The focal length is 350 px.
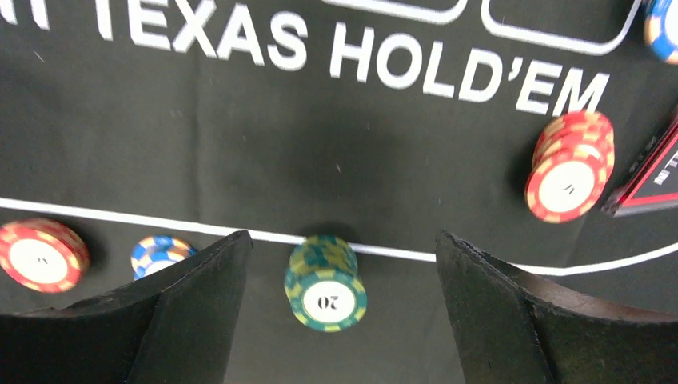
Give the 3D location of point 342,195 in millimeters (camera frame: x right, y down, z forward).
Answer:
(-2, -1, 192)

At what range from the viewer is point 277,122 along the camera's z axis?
174 millimetres

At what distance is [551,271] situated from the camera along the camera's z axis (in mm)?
216

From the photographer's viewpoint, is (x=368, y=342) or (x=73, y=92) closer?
(x=73, y=92)

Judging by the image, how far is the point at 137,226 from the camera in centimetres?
19.6

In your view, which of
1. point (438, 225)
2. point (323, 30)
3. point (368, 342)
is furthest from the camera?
point (368, 342)

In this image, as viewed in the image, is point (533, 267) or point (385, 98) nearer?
point (385, 98)

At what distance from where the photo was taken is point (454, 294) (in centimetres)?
12.6

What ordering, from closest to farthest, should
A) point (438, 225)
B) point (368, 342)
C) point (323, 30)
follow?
point (323, 30), point (438, 225), point (368, 342)

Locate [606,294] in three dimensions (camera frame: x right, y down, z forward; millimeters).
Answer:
(172, 65, 226)

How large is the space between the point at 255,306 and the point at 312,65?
0.493 ft

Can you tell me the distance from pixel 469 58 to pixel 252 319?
0.199m

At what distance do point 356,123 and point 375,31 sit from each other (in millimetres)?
43

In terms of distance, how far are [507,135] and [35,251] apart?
0.256 m

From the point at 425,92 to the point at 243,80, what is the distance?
0.088 m

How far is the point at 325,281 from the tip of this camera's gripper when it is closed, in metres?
0.032

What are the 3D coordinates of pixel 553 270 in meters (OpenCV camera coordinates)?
(0.131, 0.046, 0.216)

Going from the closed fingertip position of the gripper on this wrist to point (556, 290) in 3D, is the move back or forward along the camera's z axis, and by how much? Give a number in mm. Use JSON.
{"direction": "back", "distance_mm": 62}

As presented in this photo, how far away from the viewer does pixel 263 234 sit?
20.0cm

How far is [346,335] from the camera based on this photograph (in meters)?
0.234

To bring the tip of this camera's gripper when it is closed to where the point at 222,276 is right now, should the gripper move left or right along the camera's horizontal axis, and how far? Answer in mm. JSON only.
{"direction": "left", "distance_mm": 39}

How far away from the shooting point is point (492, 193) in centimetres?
19.3

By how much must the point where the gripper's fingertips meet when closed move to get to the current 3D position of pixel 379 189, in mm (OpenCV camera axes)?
(20, -30, 43)

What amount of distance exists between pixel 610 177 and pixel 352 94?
0.496 ft

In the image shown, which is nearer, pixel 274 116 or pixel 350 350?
pixel 274 116

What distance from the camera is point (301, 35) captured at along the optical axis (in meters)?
0.158

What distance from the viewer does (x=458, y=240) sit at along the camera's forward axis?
0.422ft
